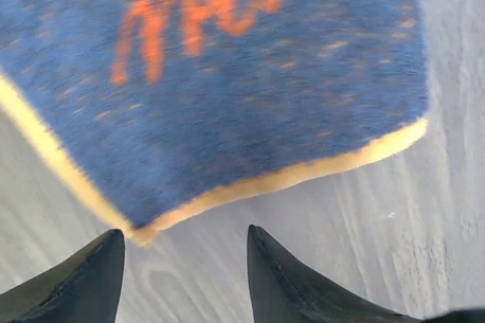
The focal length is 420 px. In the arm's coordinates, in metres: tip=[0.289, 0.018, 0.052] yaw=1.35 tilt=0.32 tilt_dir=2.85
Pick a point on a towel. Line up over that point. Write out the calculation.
Towel: pixel (186, 68)
Where the gripper would land: (184, 201)
Error right in the picture ≈ 0.002 m
Error up in the picture ≈ 0.054 m
Picture right, in the arm's axes = (cos(yaw), sin(yaw)) = (cos(1.35), sin(1.35)) = (0.219, 0.976)
Picture up, in the arm's axes = (-sin(yaw), cos(yaw)) = (-0.976, 0.219)
Move = error right × picture right + error up × picture up = 0.002 × (0.219, 0.976) + 0.054 × (-0.976, 0.219) = (-0.052, 0.014) m
Target = tip + move = (0.289, 0.018) + (-0.052, 0.014) = (0.237, 0.032) m
Distance to move = √((-0.052)² + 0.014²) = 0.054 m
Lined up before the move (within 0.02 m)? 0.054 ≥ 0.02, so no
